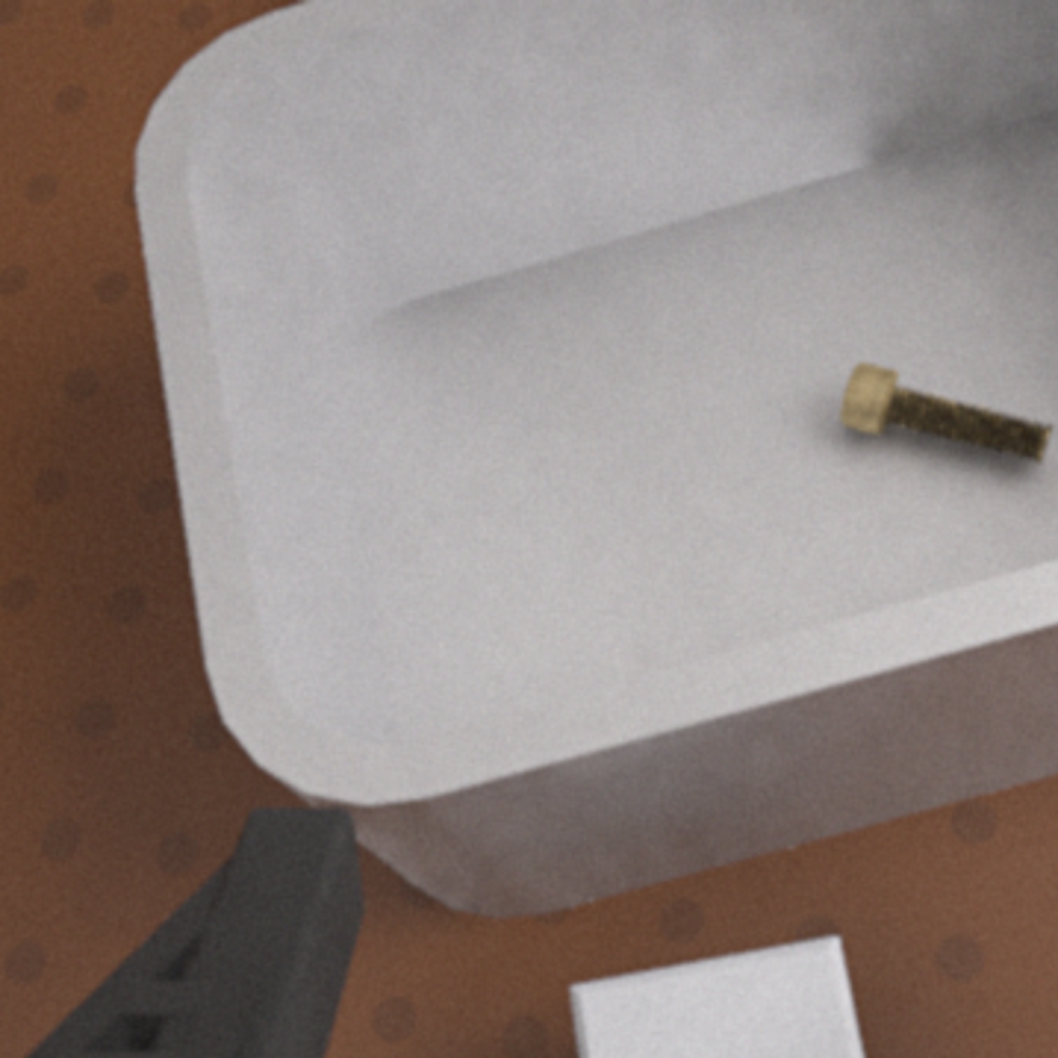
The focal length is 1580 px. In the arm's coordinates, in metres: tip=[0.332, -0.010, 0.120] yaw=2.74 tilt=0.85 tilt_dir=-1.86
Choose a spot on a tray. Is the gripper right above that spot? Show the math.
Tray: at (667, 313)
Going straight down, the gripper lands at: (806, 950)
Offset right in the image ≈ -0.015 m
Offset up in the image ≈ 0.081 m
Image right, in the arm's axes = (cos(yaw), sin(yaw)) = (cos(2.74), sin(2.74)) = (-0.920, 0.391)
Image up, in the arm's axes = (-sin(yaw), cos(yaw)) = (-0.391, -0.920)
Move = offset right × image right + offset up × image up = -0.015 × (-0.920, 0.391) + 0.081 × (-0.391, -0.920) = (-0.018, -0.080) m
New position = tip + move = (0.332, -0.010) + (-0.018, -0.080) = (0.314, -0.090) m
Distance to move = √((-0.018)² + (-0.080)²) = 0.082 m
Lined up (within 0.02 m)? 0.082 ≥ 0.02, so no
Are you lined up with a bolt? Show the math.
Bolt: at (935, 417)
Going straight down, the gripper lands at: (806, 950)
Offset right in the image ≈ 0.017 m
Offset up in the image ≈ 0.059 m
Image right, in the arm's axes = (cos(yaw), sin(yaw)) = (cos(2.74), sin(2.74)) = (-0.920, 0.391)
Image up, in the arm's axes = (-sin(yaw), cos(yaw)) = (-0.391, -0.920)
Move = offset right × image right + offset up × image up = 0.017 × (-0.920, 0.391) + 0.059 × (-0.391, -0.920) = (-0.039, -0.048) m
New position = tip + move = (0.332, -0.010) + (-0.039, -0.048) = (0.293, -0.058) m
Distance to move = √((-0.039)² + (-0.048)²) = 0.062 m
Lined up (within 0.02 m)? 0.062 ≥ 0.02, so no
